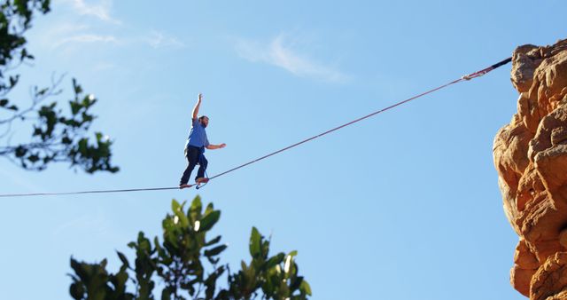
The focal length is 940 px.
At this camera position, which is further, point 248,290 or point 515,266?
point 515,266

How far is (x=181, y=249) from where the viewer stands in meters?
10.8

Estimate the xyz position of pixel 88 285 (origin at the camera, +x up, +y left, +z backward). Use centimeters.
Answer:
(-142, 206, -995)

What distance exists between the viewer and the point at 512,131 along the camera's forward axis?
79.3 ft

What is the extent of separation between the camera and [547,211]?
72.6ft

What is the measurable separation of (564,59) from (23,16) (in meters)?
15.9

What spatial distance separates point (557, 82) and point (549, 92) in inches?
13.7

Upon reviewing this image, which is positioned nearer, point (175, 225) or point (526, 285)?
point (175, 225)

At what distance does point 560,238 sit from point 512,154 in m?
2.73

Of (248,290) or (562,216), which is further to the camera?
(562,216)

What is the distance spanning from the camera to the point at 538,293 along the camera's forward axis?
884 inches

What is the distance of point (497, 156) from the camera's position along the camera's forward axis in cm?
2438

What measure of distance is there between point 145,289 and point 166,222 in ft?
2.81

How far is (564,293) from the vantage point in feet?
70.0

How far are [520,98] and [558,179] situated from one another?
3.56 m

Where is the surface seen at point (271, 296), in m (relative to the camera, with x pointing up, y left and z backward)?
(-1.65, 0.14, -10.70)

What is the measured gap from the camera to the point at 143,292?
33.8ft

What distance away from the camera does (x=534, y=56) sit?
24984 mm

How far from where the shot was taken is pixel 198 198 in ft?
35.8

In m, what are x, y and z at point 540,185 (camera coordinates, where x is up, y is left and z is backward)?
(-0.86, -6.17, -22.62)

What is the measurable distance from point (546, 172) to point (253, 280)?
12484mm
